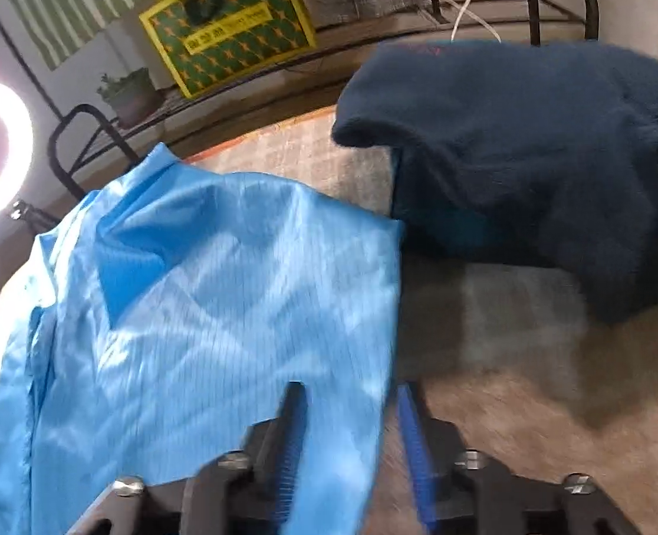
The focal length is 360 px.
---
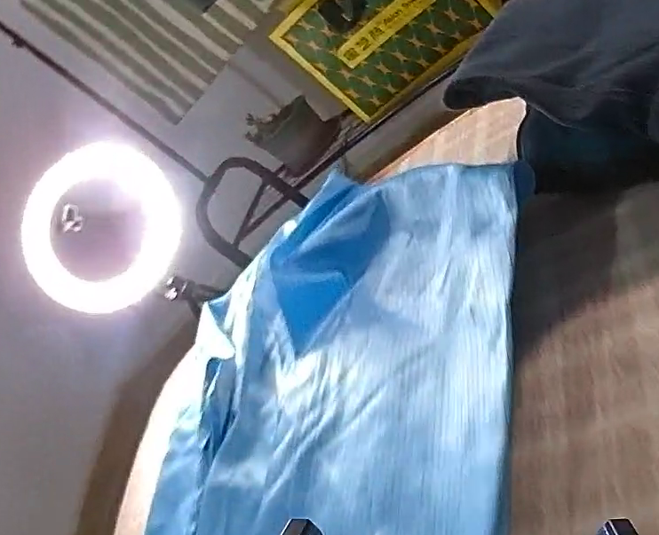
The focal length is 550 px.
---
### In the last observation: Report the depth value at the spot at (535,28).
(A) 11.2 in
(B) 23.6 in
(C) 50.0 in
A

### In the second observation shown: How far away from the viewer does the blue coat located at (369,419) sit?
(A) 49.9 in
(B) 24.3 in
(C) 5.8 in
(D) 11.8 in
D

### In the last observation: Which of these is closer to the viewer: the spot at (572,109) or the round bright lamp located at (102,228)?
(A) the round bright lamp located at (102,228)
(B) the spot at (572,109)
B

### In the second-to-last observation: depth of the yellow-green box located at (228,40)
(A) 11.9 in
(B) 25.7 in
B

